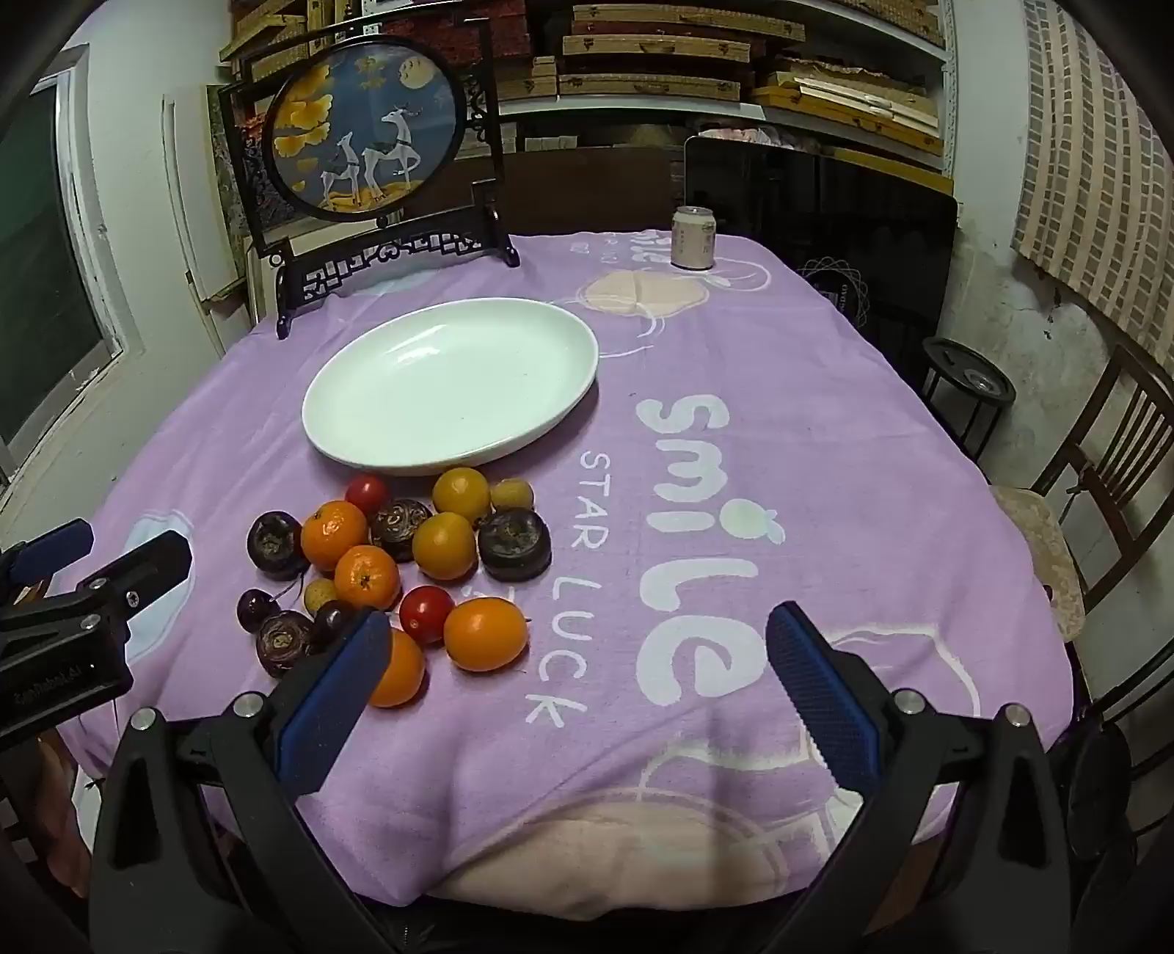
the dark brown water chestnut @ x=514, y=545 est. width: 3.9 cm
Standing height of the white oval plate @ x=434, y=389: 3.5 cm
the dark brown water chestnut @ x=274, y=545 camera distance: 23.5 cm
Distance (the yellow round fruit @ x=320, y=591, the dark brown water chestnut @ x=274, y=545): 5.7 cm
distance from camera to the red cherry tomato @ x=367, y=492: 26.4 cm
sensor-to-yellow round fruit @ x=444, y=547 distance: 22.9 cm
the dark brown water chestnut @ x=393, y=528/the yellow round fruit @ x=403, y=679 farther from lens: The dark brown water chestnut
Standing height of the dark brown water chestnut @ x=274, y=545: 3.6 cm
